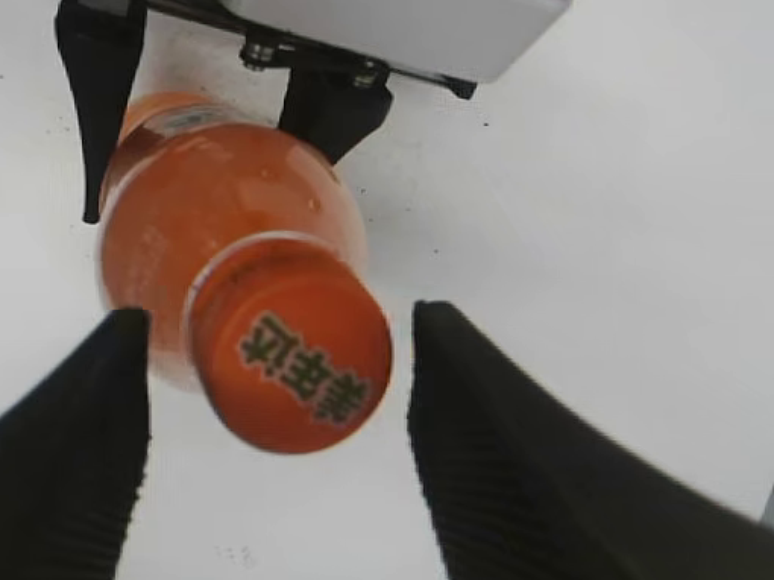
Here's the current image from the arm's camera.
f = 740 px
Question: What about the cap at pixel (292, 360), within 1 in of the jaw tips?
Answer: Yes

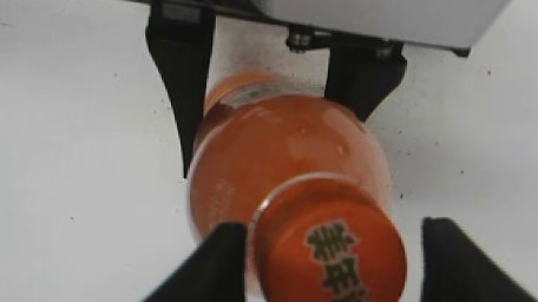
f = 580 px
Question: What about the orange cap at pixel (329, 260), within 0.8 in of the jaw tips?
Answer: Yes

